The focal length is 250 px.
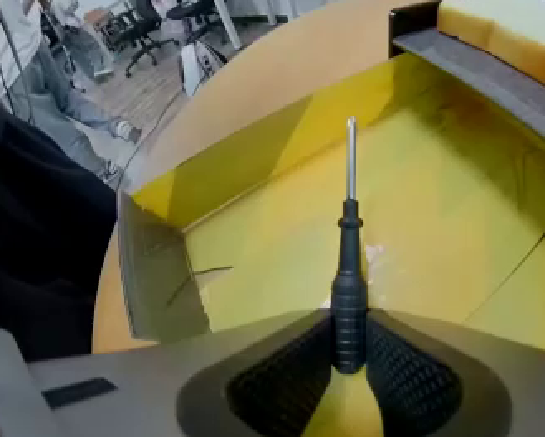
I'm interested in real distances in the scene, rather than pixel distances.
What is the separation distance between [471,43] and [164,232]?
21.9 cm

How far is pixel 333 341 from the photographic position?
0.350ft

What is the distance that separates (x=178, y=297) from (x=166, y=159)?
0.141 meters

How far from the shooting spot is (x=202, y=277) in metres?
0.160

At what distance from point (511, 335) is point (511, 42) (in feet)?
0.504

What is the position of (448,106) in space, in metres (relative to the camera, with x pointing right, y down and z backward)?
(0.125, -0.083, -0.141)

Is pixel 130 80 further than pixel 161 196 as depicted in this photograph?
Yes

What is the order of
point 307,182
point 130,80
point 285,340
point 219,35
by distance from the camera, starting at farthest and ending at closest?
point 130,80 → point 219,35 → point 307,182 → point 285,340

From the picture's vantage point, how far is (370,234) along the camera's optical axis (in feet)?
0.426

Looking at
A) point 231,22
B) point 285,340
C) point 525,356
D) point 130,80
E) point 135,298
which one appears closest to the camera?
point 525,356

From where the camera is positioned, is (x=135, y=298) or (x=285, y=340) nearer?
(x=285, y=340)

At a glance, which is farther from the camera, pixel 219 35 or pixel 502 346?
pixel 219 35

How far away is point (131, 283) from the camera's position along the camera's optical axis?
0.373 ft

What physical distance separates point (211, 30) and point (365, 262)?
287.9 cm

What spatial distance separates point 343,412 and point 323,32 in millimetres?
369

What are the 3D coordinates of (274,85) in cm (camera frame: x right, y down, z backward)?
(-0.4, -13.2, -23.5)

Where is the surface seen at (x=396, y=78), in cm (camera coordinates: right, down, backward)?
(7.7, -9.3, -13.5)

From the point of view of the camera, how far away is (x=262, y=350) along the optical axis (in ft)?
0.260

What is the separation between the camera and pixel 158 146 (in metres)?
0.249

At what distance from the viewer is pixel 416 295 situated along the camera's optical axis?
0.353ft

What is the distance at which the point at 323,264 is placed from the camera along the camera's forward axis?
0.134 metres

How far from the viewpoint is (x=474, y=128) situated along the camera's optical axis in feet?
0.415

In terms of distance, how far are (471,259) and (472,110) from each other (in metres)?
0.116
